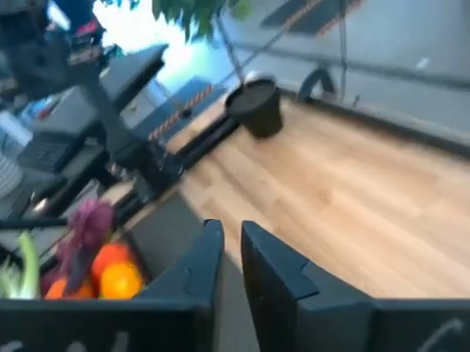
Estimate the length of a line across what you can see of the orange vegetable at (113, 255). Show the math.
Actual span ≈ 6.5 cm
Endpoints: (91, 269), (127, 247)
Span in the image = √((127 − 91)² + (269 − 247)²) = 42 px
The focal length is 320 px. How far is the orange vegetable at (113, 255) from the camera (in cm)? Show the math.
Distance from the camera = focal length × actual span ÷ span in the image = 320 × 6.5 ÷ 42 = 49.5 cm
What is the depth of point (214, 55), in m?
3.450
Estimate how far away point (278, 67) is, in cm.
259.5
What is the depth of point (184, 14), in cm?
51.1
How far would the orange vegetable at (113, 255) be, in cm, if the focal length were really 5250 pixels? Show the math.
Distance from the camera = focal length × actual span ÷ span in the image = 5250 × 6.5 ÷ 42 = 812.5 cm
